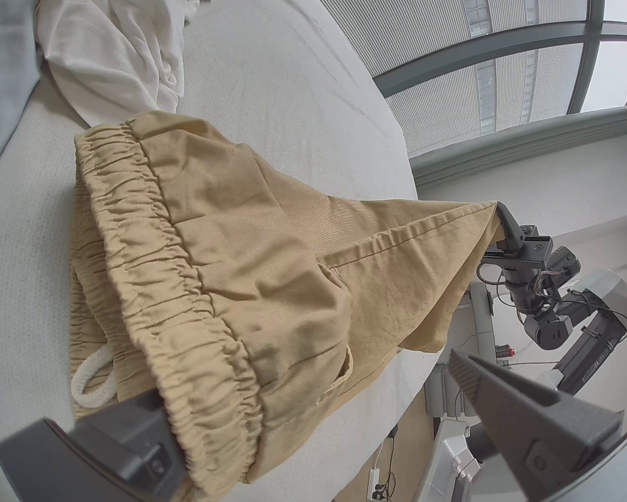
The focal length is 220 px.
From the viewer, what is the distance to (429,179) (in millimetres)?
1812

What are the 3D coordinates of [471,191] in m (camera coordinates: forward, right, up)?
(1.690, 1.453, 0.555)

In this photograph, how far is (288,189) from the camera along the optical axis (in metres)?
0.175

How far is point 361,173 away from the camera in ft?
1.461

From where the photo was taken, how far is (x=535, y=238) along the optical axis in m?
0.213

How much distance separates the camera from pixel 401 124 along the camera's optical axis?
140.6 cm

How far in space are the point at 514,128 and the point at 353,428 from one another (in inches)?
85.15

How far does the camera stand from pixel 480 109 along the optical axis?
45.23 inches

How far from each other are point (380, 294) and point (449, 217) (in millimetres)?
109

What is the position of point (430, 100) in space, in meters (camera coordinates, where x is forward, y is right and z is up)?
(1.178, 0.768, 1.029)

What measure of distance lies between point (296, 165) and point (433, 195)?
206.2 centimetres

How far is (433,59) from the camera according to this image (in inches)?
36.08

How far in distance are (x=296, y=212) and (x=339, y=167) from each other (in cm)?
22.0

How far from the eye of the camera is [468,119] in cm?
125.6

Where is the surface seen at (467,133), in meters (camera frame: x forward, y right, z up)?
(1.382, 1.223, 0.958)

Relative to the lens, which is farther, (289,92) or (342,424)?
(289,92)

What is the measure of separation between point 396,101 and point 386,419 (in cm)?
163.6

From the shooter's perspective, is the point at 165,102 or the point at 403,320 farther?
the point at 403,320

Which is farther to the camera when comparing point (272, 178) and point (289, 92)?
point (289, 92)

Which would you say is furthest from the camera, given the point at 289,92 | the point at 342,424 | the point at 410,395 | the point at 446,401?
the point at 446,401

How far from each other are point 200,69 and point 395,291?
0.286 metres

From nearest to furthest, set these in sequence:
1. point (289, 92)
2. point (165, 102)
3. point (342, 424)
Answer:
point (165, 102)
point (342, 424)
point (289, 92)

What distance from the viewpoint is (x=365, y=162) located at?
486 millimetres
